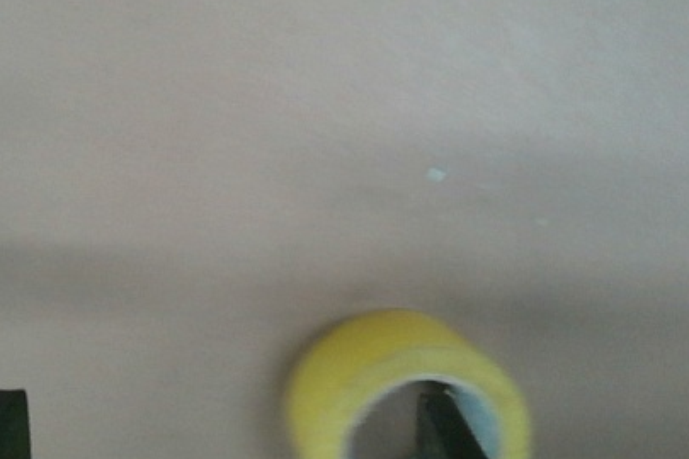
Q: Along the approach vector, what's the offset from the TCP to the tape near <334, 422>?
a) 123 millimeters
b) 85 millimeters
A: a)
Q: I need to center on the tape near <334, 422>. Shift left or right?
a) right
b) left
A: a)
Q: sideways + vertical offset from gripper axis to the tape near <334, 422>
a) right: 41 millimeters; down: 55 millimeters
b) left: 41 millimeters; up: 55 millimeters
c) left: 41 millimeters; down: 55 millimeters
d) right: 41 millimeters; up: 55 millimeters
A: a)
